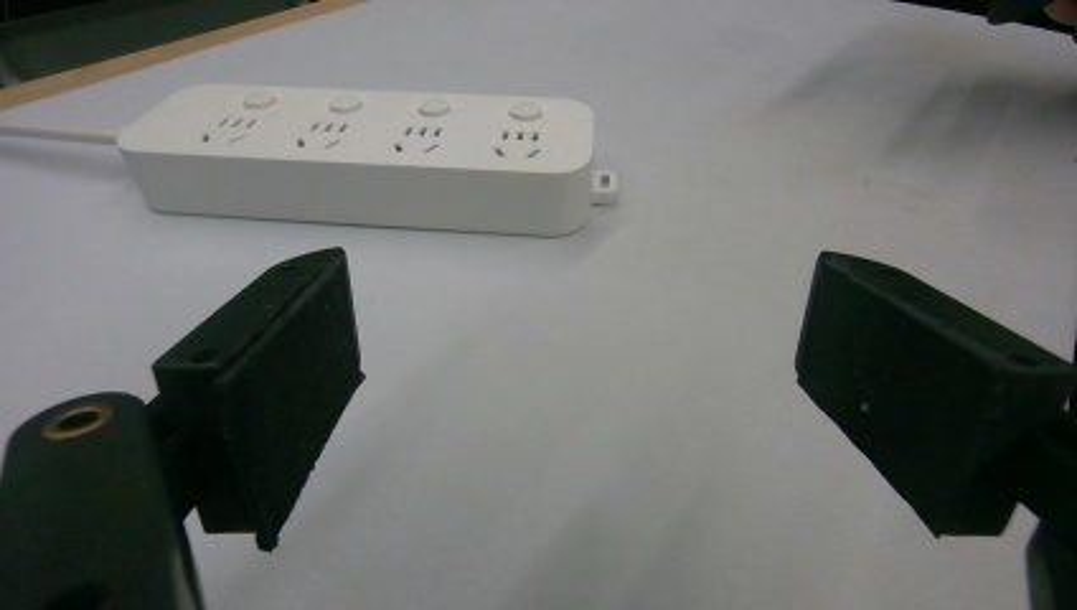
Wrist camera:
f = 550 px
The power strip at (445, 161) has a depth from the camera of 8.7 inches.
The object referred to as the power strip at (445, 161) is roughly 7.7 inches long.
